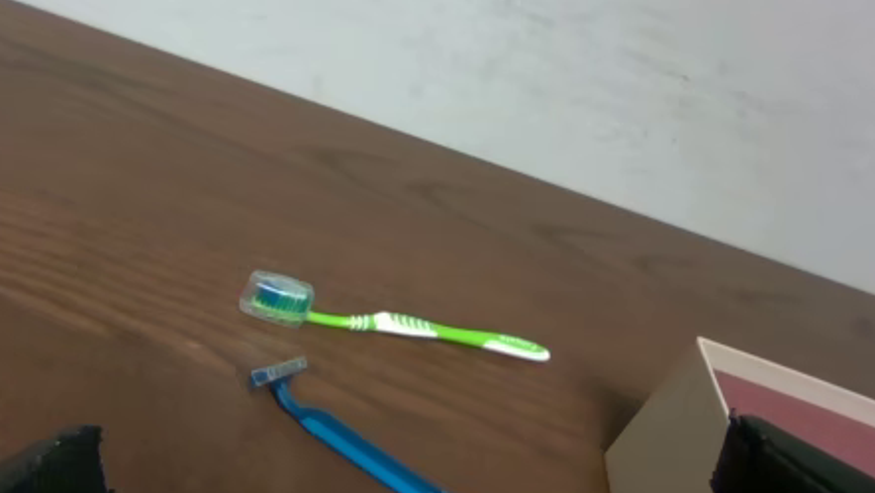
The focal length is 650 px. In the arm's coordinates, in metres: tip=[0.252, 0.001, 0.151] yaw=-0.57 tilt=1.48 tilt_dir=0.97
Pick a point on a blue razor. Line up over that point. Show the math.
Blue razor: pixel (363, 450)
Spot straight below the gripper: below the image
Gap right in the image ≈ 0.041 m
Gap up in the image ≈ 0.131 m
Image right, in the arm's axes = (cos(yaw), sin(yaw)) = (cos(-0.57), sin(-0.57)) = (0.842, -0.540)
Image up, in the arm's axes = (-sin(yaw), cos(yaw)) = (0.540, 0.842)
Move = gap right × image right + gap up × image up = 0.041 × (0.842, -0.540) + 0.131 × (0.540, 0.842) = (0.105, 0.088) m
Target = tip + move = (0.252, 0.001) + (0.105, 0.088) = (0.357, 0.089) m
Length of the move = √(0.105² + 0.088²) = 0.137 m
Already lined up (within 0.02 m)? 0.137 ≥ 0.02, so no
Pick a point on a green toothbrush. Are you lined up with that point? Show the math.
Green toothbrush: pixel (404, 329)
Spot straight below the gripper: below the image
Gap right in the image ≈ 0.061 m
Gap up in the image ≈ 0.223 m
Image right, in the arm's axes = (cos(yaw), sin(yaw)) = (cos(-0.57), sin(-0.57)) = (0.842, -0.540)
Image up, in the arm's axes = (-sin(yaw), cos(yaw)) = (0.540, 0.842)
Move = gap right × image right + gap up × image up = 0.061 × (0.842, -0.540) + 0.223 × (0.540, 0.842) = (0.172, 0.155) m
Target = tip + move = (0.252, 0.001) + (0.172, 0.155) = (0.424, 0.156) m
Length of the move = √(0.172² + 0.155²) = 0.232 m
Lined up (within 0.02 m)? 0.232 ≥ 0.02, so no
